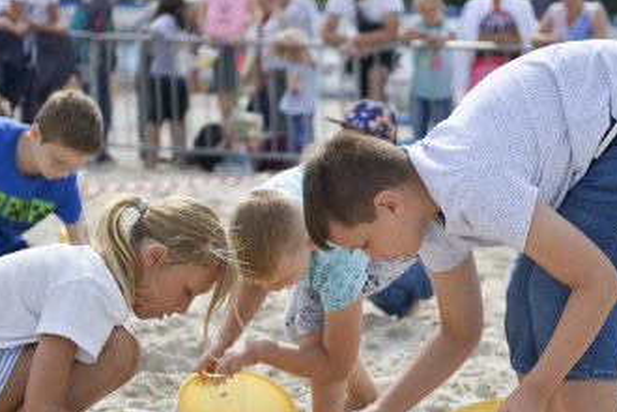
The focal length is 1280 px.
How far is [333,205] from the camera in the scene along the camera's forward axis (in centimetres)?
262

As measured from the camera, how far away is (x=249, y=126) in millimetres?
9380

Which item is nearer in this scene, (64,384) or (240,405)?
(64,384)

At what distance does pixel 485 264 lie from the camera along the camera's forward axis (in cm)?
612

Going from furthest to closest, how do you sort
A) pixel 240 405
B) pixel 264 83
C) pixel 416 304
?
pixel 264 83
pixel 416 304
pixel 240 405

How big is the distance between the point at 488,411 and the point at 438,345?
43cm

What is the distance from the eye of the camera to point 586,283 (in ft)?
8.44

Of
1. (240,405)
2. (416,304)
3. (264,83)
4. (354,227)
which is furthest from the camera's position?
(264,83)

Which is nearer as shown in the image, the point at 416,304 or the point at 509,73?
the point at 509,73

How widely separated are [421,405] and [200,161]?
18.8 feet

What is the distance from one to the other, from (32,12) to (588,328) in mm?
7252

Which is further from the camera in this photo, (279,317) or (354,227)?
(279,317)

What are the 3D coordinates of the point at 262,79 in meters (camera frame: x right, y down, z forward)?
(-0.33, -0.92, 9.48)

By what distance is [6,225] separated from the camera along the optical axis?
4563 mm

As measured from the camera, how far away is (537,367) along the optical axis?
2.64 m

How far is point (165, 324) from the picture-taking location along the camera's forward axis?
192 inches

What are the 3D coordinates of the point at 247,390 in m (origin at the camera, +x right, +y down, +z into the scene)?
(-0.18, 0.54, 3.76)

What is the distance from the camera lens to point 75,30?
10.3 meters

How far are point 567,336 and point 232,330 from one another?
123 cm

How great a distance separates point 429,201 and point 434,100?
6.32 m

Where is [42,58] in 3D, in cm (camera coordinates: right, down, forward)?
(-185, -102, 913)

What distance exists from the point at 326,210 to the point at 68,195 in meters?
2.00

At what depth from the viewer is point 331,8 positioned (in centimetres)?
913
